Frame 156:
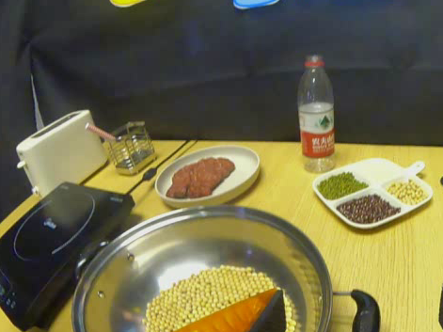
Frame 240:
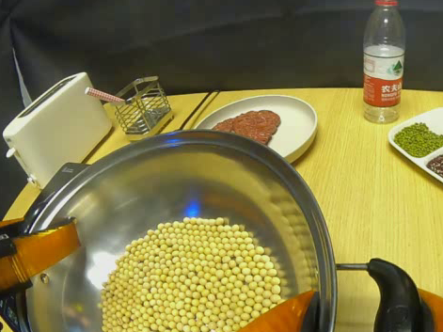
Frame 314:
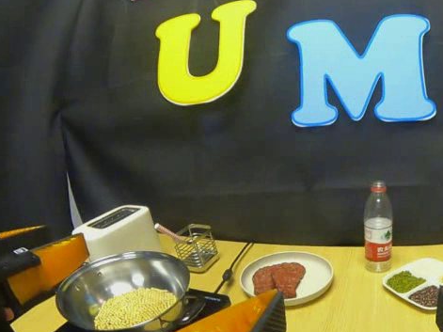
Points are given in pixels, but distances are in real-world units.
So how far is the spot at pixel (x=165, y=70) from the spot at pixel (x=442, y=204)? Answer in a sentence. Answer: The Euclidean distance from the spot at pixel (x=165, y=70) to the spot at pixel (x=442, y=204) measures 87 cm.
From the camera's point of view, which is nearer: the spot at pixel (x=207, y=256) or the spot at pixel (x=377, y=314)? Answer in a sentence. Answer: Between the spot at pixel (x=207, y=256) and the spot at pixel (x=377, y=314), the one closer to the camera is the spot at pixel (x=377, y=314).
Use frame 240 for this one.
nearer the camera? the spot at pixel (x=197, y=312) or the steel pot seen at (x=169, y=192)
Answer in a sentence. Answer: Of the spot at pixel (x=197, y=312) and the steel pot seen at (x=169, y=192), the camera is closer to the spot at pixel (x=197, y=312).
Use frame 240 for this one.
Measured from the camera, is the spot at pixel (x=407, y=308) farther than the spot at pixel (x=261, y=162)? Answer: no
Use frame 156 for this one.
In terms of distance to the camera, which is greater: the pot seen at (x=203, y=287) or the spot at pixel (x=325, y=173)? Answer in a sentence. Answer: When the pot seen at (x=203, y=287) and the spot at pixel (x=325, y=173) are compared by camera distance, the farther is the spot at pixel (x=325, y=173).
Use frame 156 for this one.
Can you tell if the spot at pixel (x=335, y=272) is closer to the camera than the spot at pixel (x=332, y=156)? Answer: yes
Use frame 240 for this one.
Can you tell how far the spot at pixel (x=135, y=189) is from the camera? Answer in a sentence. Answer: Measured from the camera, the spot at pixel (x=135, y=189) is 28 cm away.
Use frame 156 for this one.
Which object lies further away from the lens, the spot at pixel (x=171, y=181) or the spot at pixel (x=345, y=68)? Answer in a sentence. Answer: Of the spot at pixel (x=171, y=181) and the spot at pixel (x=345, y=68), the more remote from the camera is the spot at pixel (x=171, y=181).
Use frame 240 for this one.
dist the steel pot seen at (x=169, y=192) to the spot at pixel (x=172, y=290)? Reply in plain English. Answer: Straight-line distance, the steel pot seen at (x=169, y=192) to the spot at pixel (x=172, y=290): 10 cm.
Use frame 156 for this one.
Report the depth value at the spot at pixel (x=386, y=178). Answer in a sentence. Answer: The depth of the spot at pixel (x=386, y=178) is 42 cm.
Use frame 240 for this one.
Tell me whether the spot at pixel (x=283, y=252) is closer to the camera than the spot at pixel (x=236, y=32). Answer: yes
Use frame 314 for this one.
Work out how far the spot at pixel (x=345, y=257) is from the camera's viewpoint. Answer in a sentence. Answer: In camera coordinates, the spot at pixel (x=345, y=257) has a depth of 66 cm.
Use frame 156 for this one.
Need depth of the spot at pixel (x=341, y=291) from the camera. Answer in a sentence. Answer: The distance from the camera to the spot at pixel (x=341, y=291) is 28 cm.
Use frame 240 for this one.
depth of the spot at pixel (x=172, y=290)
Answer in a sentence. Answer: From the lens, the spot at pixel (x=172, y=290) is about 22 cm away.
